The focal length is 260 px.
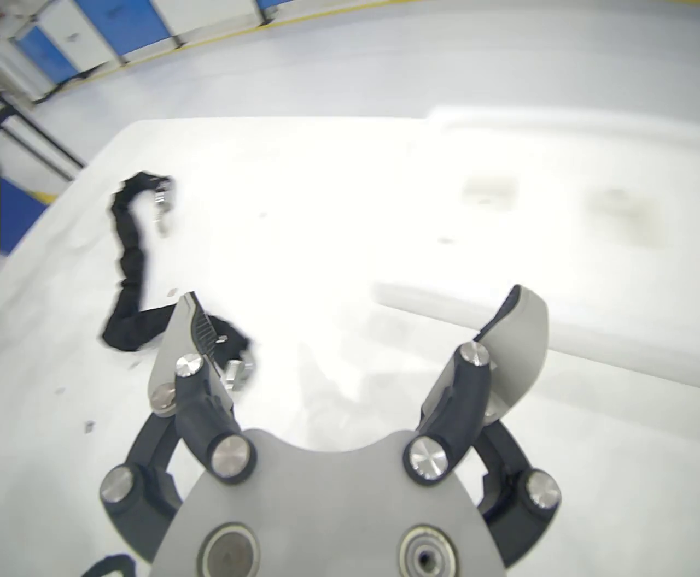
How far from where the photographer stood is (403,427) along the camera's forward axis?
0.175 metres

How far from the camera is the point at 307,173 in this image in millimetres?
325

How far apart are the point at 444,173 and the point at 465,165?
0.020 m

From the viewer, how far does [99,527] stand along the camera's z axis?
0.192 m

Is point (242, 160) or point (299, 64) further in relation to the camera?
point (299, 64)

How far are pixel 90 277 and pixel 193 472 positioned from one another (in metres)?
0.307

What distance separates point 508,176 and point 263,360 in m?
0.257

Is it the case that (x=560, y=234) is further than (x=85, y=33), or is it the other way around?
(x=85, y=33)

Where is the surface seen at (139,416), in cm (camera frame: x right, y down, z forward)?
(-17.8, 12.5, 23.0)

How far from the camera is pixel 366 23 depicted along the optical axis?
6.307 feet

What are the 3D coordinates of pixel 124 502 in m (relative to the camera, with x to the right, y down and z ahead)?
(-0.051, 0.054, 0.058)

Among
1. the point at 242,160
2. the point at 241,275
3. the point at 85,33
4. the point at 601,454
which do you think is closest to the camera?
the point at 601,454

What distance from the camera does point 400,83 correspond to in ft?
4.772

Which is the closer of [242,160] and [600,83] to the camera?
[242,160]

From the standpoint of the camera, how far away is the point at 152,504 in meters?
0.060

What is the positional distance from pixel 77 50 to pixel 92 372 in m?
6.221

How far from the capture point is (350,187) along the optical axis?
295mm

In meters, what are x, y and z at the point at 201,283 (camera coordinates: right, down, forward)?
(-0.148, 0.006, 0.286)

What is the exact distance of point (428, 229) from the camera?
202 millimetres

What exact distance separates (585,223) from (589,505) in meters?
0.179

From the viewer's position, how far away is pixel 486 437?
80 millimetres

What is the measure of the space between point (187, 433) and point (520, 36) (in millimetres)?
2211

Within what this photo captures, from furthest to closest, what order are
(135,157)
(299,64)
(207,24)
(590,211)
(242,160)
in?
1. (207,24)
2. (299,64)
3. (135,157)
4. (242,160)
5. (590,211)
